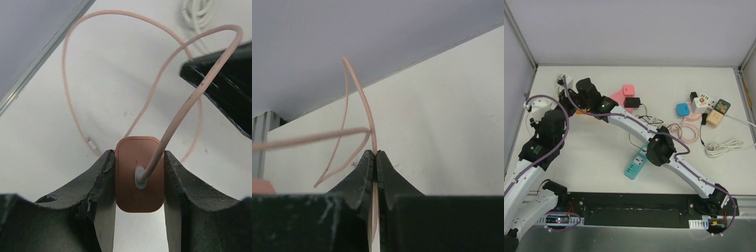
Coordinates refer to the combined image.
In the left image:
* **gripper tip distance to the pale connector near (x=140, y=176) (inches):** 0.9
